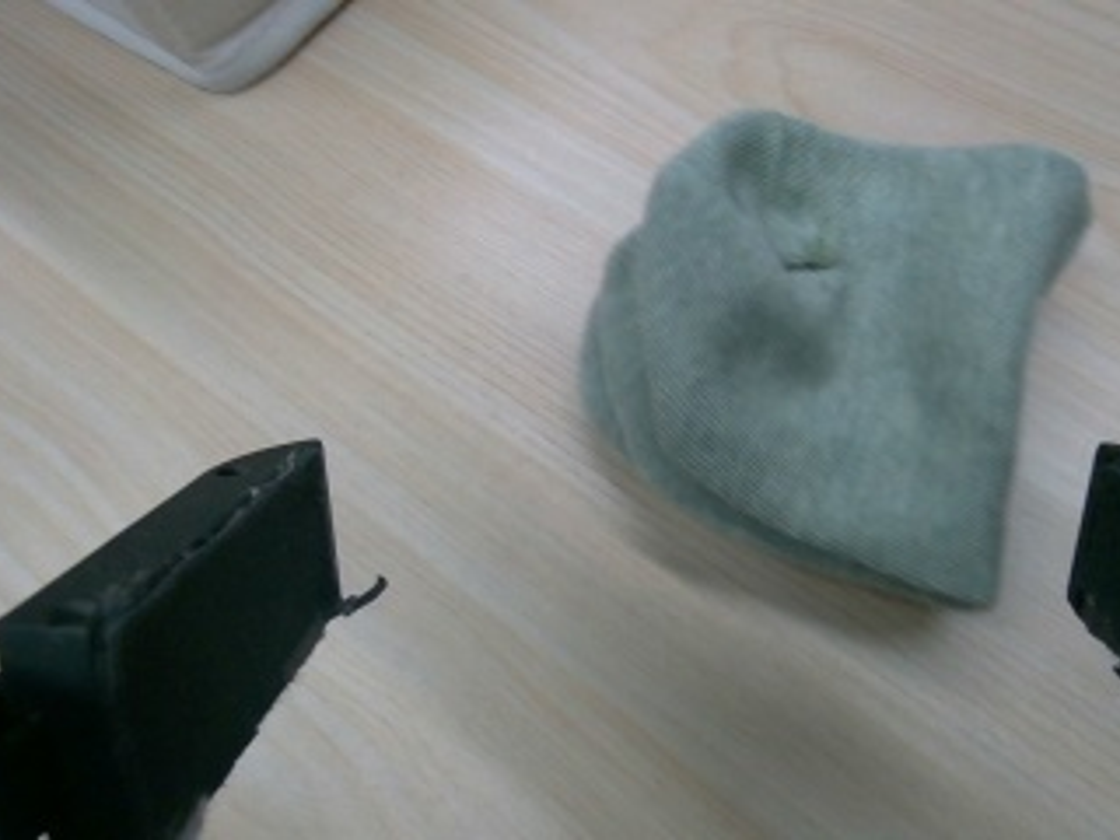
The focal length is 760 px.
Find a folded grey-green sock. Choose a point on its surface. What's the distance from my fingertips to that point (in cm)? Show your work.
Where the fingertips would meet: at (696, 463), depth ~ 11.2 cm
Folded grey-green sock: at (841, 383), depth ~ 13.5 cm
Ahead = object depth - fingertip depth = 13.5 - 11.2 = 2.3 cm
Right of the fingertips ~ 2.8 cm
Down from the fingertips ~ -1.3 cm
Distance = sqrt(ahead**2 + right**2 + down**2) = sqrt(2.3**2 + 2.8**2 + (-1.3)**2) = 3.8 cm
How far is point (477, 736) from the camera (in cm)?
13.9
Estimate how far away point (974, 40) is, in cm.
18.7
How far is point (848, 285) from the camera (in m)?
0.140
